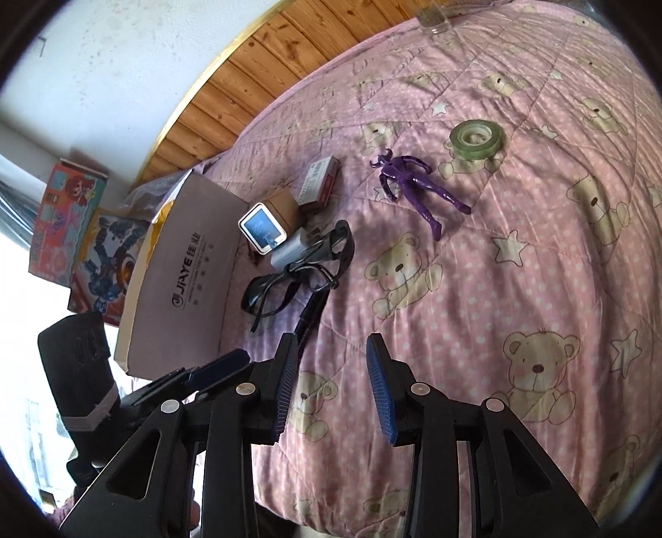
In this photo, of the surface at (161,217) and the surface at (419,67), the one closer to the camera is the surface at (419,67).
The surface at (166,124) and the surface at (509,330) are 94.2 centimeters apart.
In camera coordinates, the surface at (175,299) has a depth of 27.7 centimeters.
The depth of the surface at (509,330) is 12.3 centimeters.
The z-distance from the camera to the surface at (438,93) is 23.1 centimeters.
Measured from the camera, the closer of the surface at (495,290) and the surface at (166,124) is the surface at (495,290).
